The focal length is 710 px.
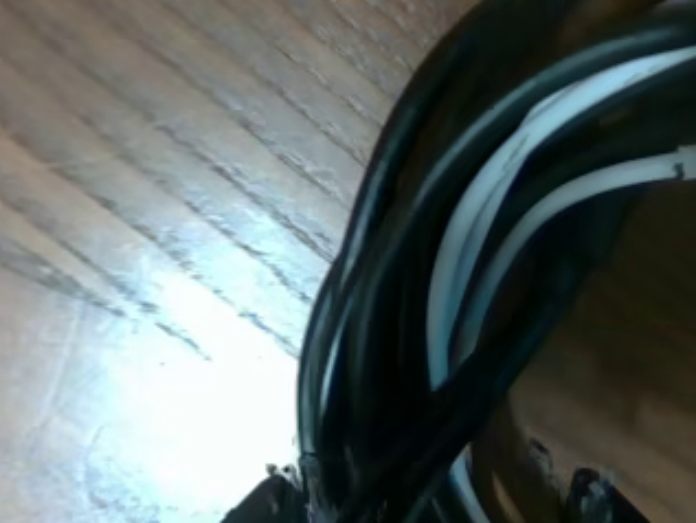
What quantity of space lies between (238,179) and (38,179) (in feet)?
0.108

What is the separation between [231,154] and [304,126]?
12mm

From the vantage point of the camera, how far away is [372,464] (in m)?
0.104

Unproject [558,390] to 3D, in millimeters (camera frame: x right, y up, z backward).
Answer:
(35, -21, -115)

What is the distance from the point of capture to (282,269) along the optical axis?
118 mm

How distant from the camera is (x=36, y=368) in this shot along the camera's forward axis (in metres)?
0.129

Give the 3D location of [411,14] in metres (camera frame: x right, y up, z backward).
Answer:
(0.010, 0.036, -0.105)

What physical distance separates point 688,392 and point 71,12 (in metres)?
0.114

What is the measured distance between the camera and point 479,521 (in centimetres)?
10.9

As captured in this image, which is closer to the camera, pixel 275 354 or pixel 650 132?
pixel 650 132

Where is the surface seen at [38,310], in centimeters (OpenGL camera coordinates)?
(-5.2, -0.9, -12.6)

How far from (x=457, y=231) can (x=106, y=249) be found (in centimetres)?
5.9

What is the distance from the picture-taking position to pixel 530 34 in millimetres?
100

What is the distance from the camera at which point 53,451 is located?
13.2 centimetres

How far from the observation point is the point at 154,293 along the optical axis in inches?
4.80

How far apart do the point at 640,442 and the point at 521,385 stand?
23mm

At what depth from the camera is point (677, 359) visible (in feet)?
0.364

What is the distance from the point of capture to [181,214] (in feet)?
0.387

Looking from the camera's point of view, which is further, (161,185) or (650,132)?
(161,185)

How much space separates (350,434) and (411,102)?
49mm
